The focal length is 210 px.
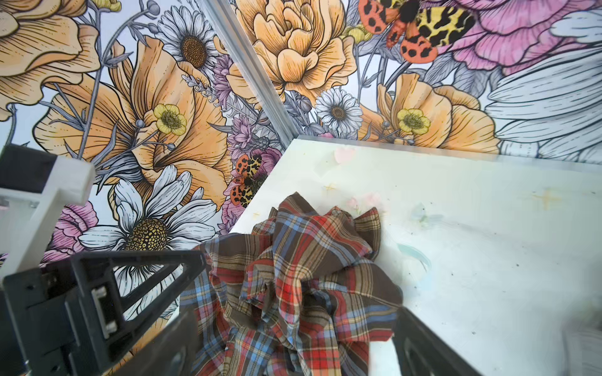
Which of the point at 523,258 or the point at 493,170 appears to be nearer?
the point at 523,258

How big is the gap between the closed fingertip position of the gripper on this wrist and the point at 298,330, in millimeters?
183

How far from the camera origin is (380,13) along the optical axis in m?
0.309

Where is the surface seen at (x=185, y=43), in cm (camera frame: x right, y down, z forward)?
(-22.3, -29.8, 42.9)

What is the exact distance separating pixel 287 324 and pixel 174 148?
0.412m

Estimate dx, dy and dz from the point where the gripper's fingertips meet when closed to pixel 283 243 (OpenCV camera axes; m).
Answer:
(-0.014, 0.004, 0.182)

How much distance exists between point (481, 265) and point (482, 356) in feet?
0.334

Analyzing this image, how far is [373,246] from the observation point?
342 mm

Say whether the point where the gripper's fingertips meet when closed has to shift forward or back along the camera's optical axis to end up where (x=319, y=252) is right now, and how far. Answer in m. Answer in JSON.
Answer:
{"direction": "forward", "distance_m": 0.171}

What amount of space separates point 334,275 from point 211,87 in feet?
1.515

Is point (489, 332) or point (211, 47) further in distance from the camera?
point (211, 47)

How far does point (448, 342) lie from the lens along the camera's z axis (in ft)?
0.849

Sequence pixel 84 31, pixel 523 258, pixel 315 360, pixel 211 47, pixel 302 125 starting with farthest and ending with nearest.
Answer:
pixel 302 125, pixel 211 47, pixel 84 31, pixel 523 258, pixel 315 360

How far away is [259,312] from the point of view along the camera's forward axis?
11.88 inches

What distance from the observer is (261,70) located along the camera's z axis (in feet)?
1.745

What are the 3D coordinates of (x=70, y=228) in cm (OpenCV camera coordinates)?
(-39.6, 4.8, 37.0)

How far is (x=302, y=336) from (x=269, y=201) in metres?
0.337

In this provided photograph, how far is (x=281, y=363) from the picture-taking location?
0.273 m

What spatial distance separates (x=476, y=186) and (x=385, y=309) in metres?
0.241

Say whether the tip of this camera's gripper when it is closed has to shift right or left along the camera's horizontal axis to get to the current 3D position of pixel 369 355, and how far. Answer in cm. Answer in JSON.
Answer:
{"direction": "right", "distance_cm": 10.4}

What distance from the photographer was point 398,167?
0.422 metres

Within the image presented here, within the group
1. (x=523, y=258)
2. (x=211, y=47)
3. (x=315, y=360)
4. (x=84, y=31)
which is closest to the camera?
(x=315, y=360)

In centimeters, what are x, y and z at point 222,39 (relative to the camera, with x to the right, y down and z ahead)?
(-16.3, -33.5, 47.0)

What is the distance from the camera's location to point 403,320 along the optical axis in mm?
80

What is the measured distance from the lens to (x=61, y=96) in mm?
329

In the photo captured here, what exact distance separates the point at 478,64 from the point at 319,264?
0.335m

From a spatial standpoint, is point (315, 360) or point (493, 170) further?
point (493, 170)
